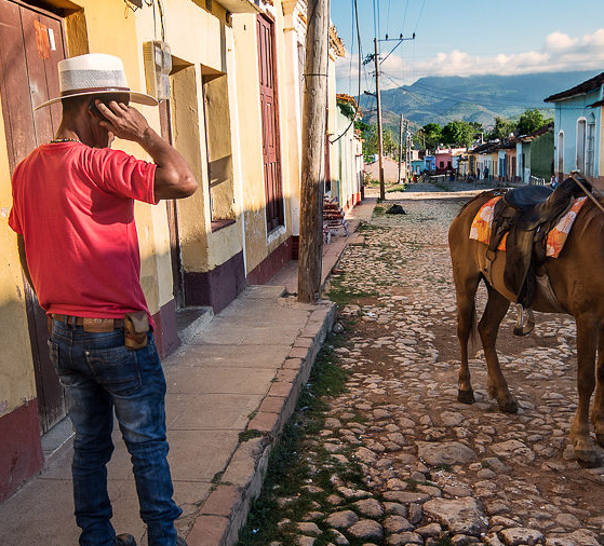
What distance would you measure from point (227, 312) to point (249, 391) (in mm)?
2632

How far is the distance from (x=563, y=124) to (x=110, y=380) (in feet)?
110

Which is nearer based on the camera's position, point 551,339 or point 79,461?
point 79,461

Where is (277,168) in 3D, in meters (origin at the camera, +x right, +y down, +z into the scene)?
(-0.41, -1.73, 11.48)

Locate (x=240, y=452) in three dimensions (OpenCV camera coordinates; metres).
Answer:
(-0.34, 1.00, 3.79)

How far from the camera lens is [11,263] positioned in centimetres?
342

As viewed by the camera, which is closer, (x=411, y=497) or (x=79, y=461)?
(x=79, y=461)

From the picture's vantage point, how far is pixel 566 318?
24.7 ft

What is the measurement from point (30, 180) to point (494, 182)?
52.2 metres

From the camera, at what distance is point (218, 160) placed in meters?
8.17

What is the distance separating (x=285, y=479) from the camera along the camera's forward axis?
3.96 m

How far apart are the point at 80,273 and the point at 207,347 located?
12.3ft

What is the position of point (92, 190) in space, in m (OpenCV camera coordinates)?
(-0.70, -0.28, 2.35)

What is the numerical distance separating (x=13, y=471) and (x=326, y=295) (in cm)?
617

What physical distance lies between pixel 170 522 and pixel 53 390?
1.87 metres

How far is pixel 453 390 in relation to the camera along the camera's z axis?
5.47 m

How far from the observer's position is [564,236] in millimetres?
4168

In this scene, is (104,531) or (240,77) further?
(240,77)

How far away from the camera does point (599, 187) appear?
4.77 meters

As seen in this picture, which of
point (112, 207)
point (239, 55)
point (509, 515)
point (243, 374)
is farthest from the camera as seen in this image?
point (239, 55)

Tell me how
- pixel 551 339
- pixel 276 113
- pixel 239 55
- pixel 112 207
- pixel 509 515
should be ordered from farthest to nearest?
pixel 276 113 → pixel 239 55 → pixel 551 339 → pixel 509 515 → pixel 112 207

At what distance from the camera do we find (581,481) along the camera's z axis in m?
3.86

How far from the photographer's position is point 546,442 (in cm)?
438
